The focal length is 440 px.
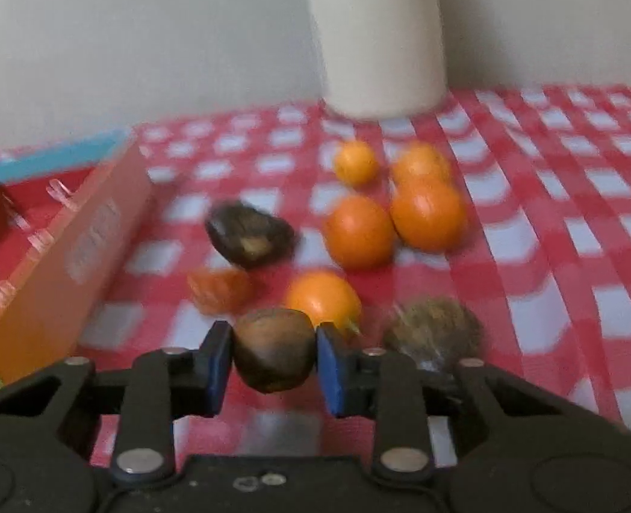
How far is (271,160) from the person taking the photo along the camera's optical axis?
0.376 meters

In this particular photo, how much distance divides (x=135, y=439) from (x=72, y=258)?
189 millimetres

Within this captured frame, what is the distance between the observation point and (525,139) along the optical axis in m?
0.343

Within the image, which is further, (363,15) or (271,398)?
(363,15)

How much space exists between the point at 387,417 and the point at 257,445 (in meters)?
0.103

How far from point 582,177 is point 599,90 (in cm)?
24.5

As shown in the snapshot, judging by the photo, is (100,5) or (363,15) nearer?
(363,15)

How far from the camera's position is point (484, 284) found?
216 mm

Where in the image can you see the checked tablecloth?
(616, 276)

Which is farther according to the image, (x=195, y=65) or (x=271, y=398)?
(x=195, y=65)

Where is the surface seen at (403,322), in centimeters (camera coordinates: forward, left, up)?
(17.2, -3.5, -2.6)

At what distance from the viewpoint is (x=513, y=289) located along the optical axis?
20.9 centimetres

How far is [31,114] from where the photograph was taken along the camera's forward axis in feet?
1.915

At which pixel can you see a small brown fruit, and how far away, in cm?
(271, 349), 12.6 cm

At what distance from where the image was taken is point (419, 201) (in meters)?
0.226

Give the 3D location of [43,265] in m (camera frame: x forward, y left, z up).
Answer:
(0.190, 0.132, -0.006)

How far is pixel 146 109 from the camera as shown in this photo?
1.862 ft

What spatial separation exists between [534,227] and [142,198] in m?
0.276

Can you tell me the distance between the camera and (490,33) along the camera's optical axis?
46.2cm
